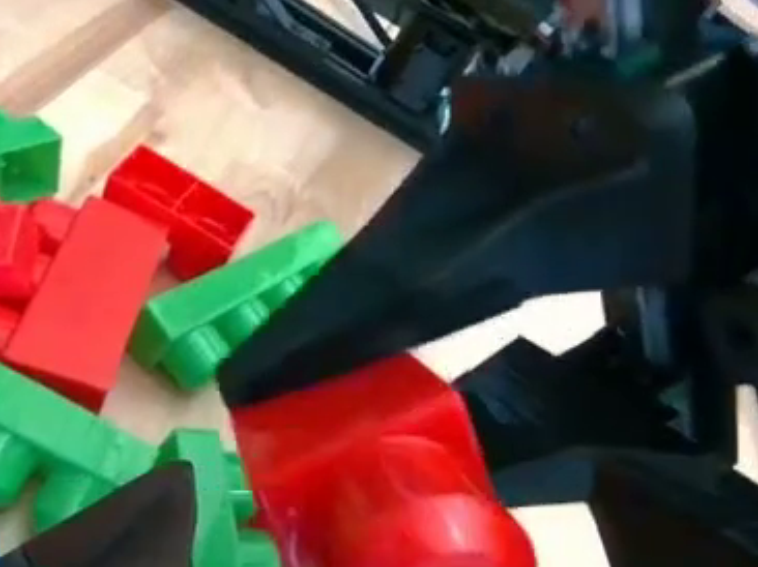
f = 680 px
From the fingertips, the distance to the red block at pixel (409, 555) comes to two centimetres.
